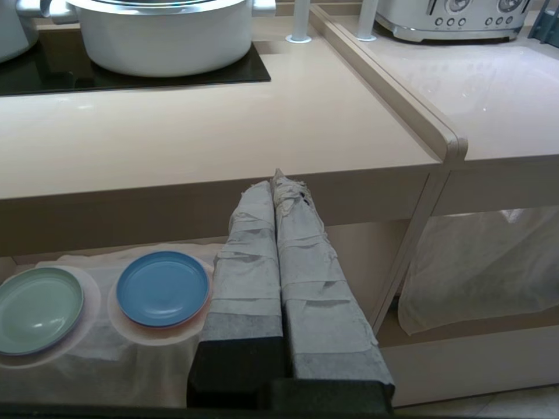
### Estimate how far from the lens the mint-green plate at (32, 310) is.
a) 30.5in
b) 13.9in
a

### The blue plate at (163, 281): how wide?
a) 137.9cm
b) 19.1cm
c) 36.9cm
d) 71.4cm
b

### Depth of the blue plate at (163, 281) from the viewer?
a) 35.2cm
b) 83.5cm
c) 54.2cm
b

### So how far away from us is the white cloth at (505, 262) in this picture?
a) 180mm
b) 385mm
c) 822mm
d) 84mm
c

